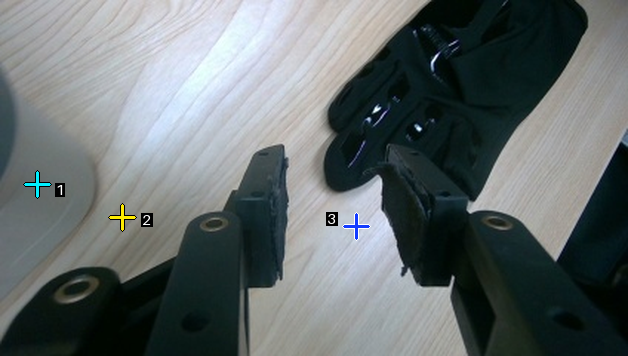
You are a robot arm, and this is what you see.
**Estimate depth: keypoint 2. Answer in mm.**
157

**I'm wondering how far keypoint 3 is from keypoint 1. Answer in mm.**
140

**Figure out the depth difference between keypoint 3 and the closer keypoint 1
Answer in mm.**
70

